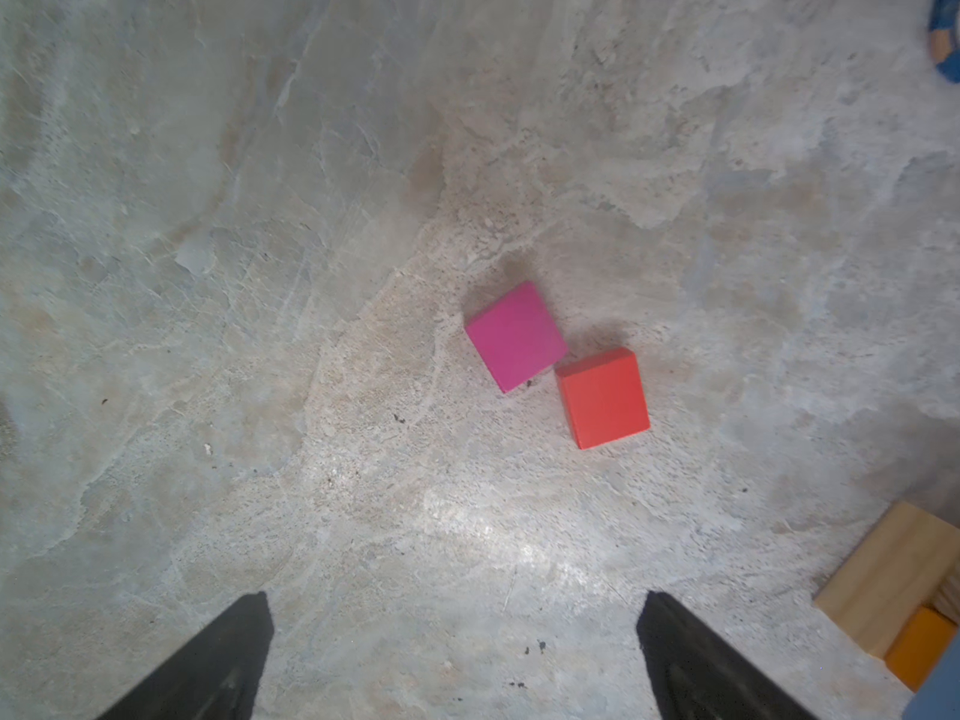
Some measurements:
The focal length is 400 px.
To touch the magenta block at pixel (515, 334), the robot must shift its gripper 2 centimetres to the right, 3 centimetres up and 8 centimetres forward.
